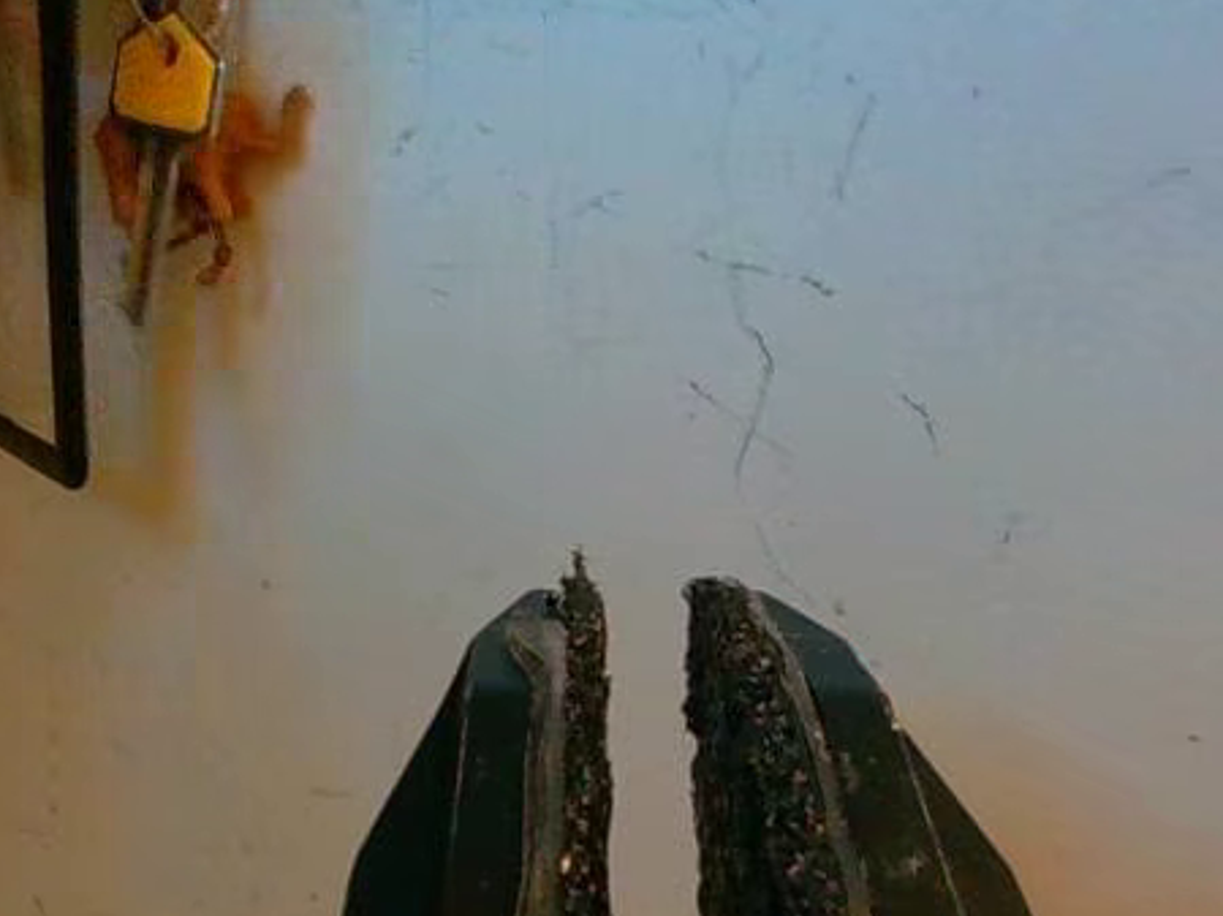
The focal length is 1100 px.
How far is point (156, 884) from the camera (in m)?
0.253
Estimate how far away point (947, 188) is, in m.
0.131
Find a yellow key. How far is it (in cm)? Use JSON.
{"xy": [167, 66], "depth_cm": 17.2}
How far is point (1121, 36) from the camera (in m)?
0.120
